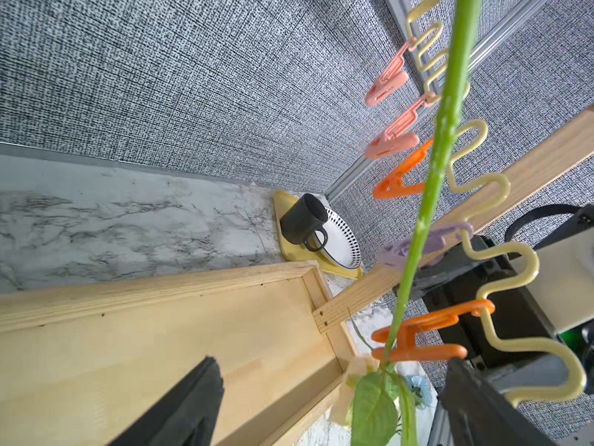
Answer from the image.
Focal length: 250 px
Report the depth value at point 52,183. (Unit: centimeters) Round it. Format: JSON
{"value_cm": 36}
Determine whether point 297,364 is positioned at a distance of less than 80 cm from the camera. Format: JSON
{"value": true}
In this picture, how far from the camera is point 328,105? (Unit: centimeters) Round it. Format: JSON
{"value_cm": 60}
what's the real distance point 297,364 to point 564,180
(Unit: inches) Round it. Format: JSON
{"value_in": 30}
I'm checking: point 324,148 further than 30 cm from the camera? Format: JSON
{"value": true}
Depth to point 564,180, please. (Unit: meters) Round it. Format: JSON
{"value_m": 0.54}
